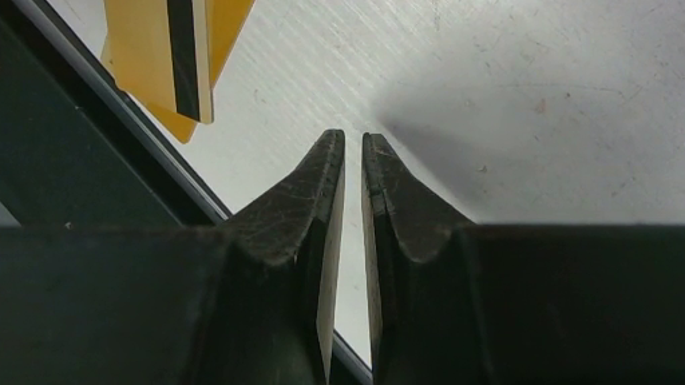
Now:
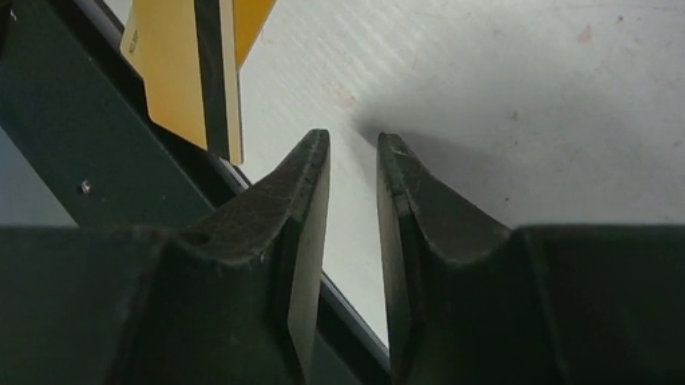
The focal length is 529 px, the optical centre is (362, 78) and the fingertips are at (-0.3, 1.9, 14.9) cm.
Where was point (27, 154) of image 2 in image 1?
[3, 197]
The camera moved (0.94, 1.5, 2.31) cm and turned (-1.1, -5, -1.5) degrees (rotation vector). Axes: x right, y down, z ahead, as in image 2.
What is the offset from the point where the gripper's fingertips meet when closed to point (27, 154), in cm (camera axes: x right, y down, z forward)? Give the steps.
Same point in image 1: (3, 197)
Lens distortion: small
Corrected for the turn = (3, 197) rotated by (1.1, 5, 1.5) degrees = (65, 172)
Parallax in x = 65 − 27 = 38 px
Pixels from centre = 65 − 362 = -297 px
Depth = (focal length × move right − pixels from centre × move ahead) / parallax = (529 × 0.94 − (-297) × 2.31) / 38 = (497.26 − (-686.07)) / 38 = 1183.33 / 38 = 31.1 cm
Right of the camera ≈ -20.0 cm
Down from the camera ≈ 4.5 cm
Offset = (right, down, depth) − fingertips = (-20.0, 4.5, 31.1) − (-0.3, 1.9, 14.9) = (-19.7, 2.6, 16.2) cm
Would the fingertips close on that exact spot? no
